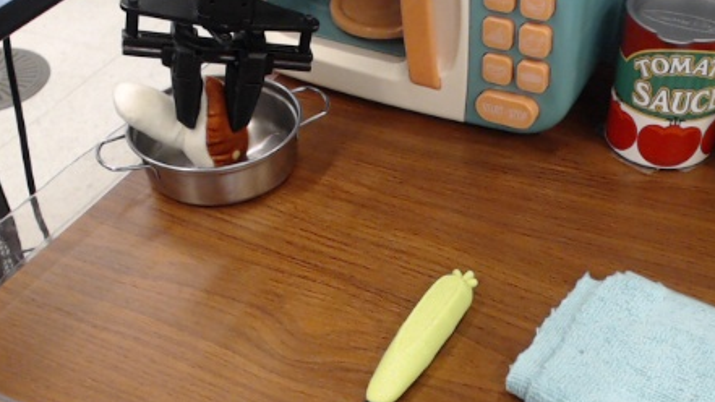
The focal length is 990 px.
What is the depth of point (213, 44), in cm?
53.0
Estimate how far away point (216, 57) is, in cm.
53.3
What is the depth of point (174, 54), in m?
0.516
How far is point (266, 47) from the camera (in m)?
0.534
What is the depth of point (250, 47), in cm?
53.0
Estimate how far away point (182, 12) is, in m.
0.510
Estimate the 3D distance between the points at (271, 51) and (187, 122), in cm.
6.2
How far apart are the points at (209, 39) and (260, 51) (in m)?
0.028
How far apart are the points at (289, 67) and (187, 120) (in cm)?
6.4
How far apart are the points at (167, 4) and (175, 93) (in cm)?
4.6
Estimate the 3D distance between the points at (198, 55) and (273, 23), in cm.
4.3
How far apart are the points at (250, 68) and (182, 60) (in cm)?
3.6
